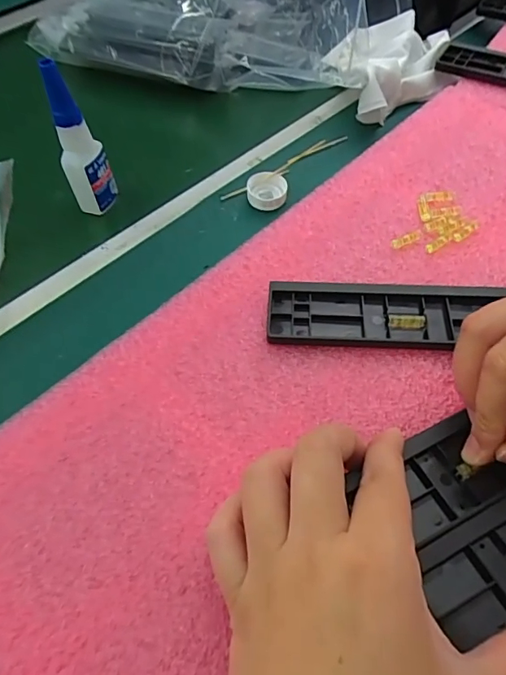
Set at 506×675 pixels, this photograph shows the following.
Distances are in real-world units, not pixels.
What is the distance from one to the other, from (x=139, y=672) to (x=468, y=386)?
0.187m

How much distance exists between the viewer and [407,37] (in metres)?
0.445

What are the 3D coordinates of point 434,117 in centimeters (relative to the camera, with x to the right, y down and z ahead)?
(14.8, -17.9, 39.0)

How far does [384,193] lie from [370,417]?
17.9cm

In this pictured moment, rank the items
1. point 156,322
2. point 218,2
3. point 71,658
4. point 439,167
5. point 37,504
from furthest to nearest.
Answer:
point 218,2 → point 439,167 → point 156,322 → point 37,504 → point 71,658

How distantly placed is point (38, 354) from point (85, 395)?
7.4 cm

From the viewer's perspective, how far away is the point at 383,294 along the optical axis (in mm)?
287

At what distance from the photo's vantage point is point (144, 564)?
0.704 feet

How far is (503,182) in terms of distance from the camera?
1.150 feet

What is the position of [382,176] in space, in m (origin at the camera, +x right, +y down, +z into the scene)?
(0.097, -0.121, 0.358)

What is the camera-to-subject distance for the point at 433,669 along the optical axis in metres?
0.148

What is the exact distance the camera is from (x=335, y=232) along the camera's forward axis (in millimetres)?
328

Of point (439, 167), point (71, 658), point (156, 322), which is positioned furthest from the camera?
point (439, 167)

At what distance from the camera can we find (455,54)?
17.13 inches

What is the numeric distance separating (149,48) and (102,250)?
253 millimetres

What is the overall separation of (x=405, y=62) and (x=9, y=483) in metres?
0.467

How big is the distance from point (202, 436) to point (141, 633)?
90 mm

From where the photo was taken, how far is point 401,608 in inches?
6.00

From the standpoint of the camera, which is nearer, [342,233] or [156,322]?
[156,322]

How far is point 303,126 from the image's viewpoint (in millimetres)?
433

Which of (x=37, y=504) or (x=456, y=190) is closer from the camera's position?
(x=37, y=504)

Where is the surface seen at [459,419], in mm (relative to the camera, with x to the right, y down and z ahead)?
(103, 41, 240)

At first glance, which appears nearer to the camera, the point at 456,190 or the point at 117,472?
the point at 117,472
